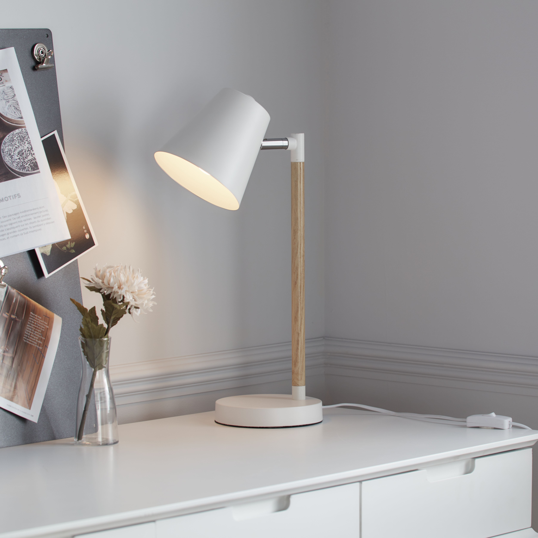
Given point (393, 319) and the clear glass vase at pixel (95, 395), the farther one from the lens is point (393, 319).
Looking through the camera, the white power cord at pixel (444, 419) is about 133 cm away.
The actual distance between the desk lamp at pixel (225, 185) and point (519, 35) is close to 50 cm.
